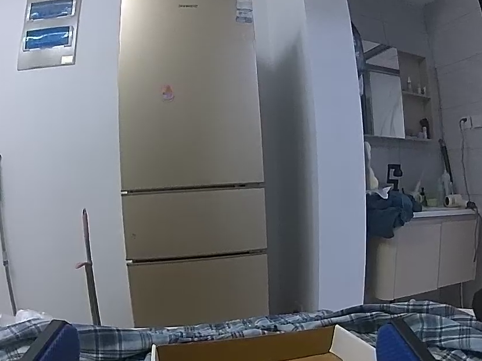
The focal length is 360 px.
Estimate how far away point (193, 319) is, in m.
1.30
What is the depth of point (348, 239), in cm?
149.6
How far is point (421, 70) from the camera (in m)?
2.00
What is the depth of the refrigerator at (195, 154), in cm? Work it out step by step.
Real size ≈ 51.5 cm
Endpoints: (120, 158), (261, 151)
Size in the image = √((261 - 120)² + (158 - 151)²) = 141 px
Distance = focal length × real size / size in the image = 360 × 51.5 / 141 = 131.5 cm
